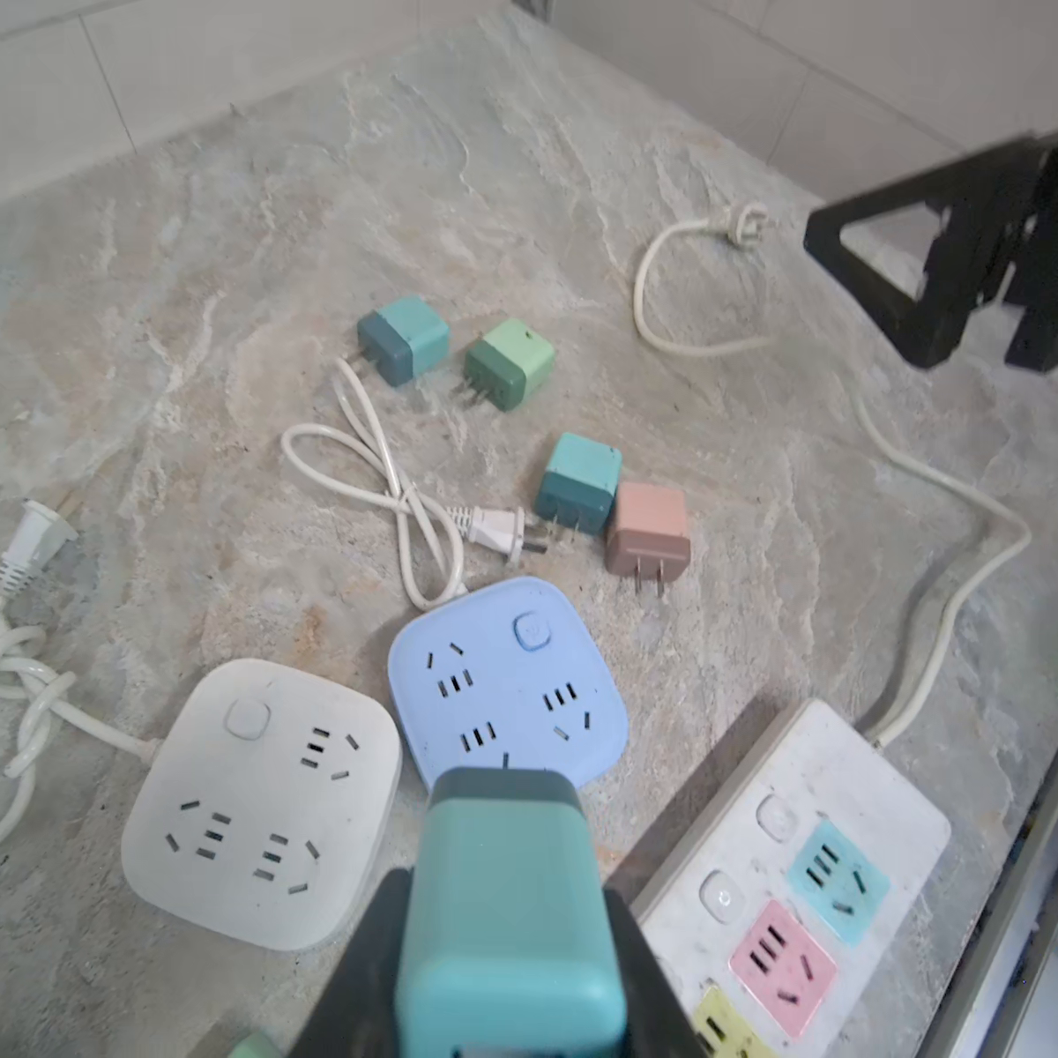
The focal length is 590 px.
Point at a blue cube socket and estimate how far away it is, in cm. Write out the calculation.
Position in the image: (401, 332)
Edges: (370, 359), (438, 316)
Size in the image = √((438 − 370)² + (359 − 316)²) = 80 px
Real size ≈ 5.0 cm
Depth = focal length × real size ÷ size in the image = 590 × 5.0 ÷ 80 = 36.9 cm
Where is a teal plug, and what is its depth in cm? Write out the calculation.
Position in the image: (583, 472)
Edges: (566, 525), (595, 440)
Size in the image = √((595 − 566)² + (525 − 440)²) = 90 px
Real size ≈ 4.9 cm
Depth = focal length × real size ÷ size in the image = 590 × 4.9 ÷ 90 = 32.1 cm
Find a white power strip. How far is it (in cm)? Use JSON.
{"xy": [771, 909], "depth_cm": 24.3}
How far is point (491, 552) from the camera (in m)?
0.338
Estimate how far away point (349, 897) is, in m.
0.233
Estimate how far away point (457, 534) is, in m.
0.300
